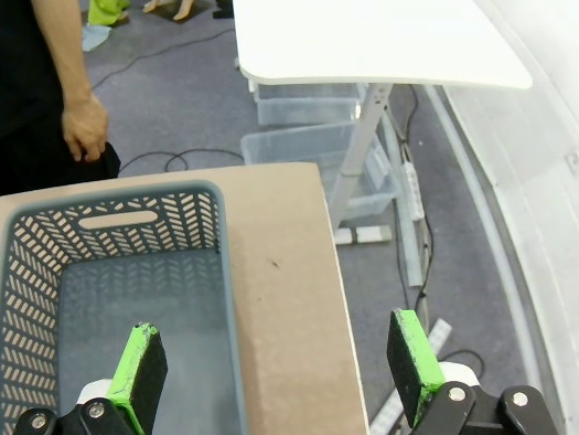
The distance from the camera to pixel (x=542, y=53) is 1.16 m.
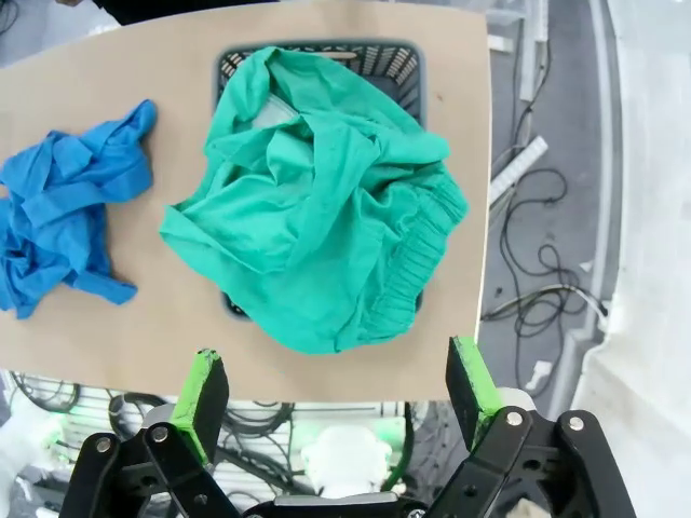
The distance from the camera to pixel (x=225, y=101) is 0.36 m.
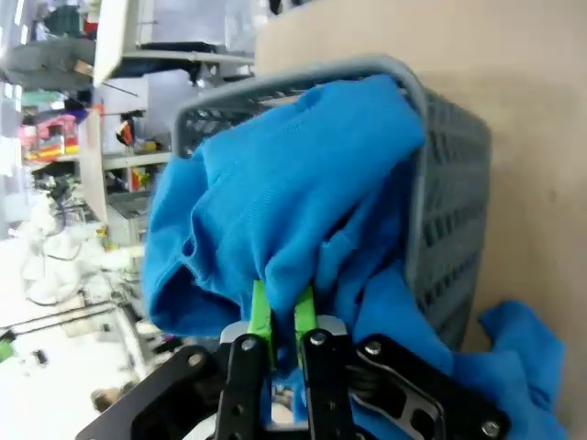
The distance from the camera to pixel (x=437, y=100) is 0.12 m.
